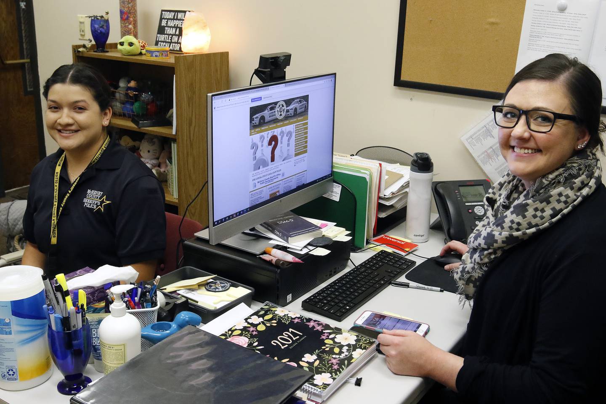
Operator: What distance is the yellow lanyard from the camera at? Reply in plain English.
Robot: I'd say 7.4 ft.
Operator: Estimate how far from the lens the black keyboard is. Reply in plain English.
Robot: That's 6.9 ft.
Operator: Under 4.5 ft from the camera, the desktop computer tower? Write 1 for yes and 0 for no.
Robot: 0
